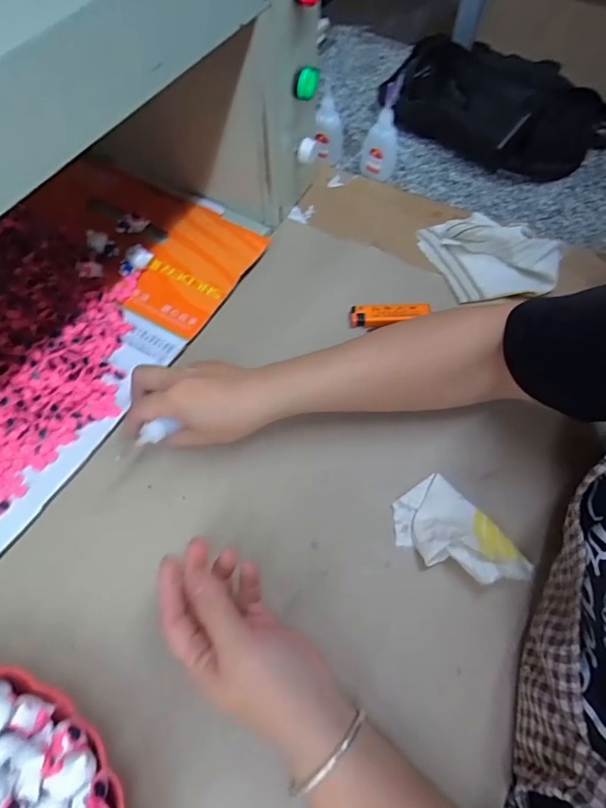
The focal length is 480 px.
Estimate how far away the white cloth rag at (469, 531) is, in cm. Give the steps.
Edges: (419, 482), (529, 580)
True size ~ 11.6 cm
Size in pixels = sqrt((529 - 419)**2 + (580 - 482)**2) = 147 px
Distance = focal length * true size / size in pixels = 480 * 11.6 / 147 = 37.9 cm
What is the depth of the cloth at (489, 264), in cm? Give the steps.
Edges: (429, 262), (562, 246)
True size ~ 14.8 cm
Size in pixels = sqrt((562 - 429)**2 + (262 - 246)**2) = 134 px
Distance = focal length * true size / size in pixels = 480 * 14.8 / 134 = 53.0 cm
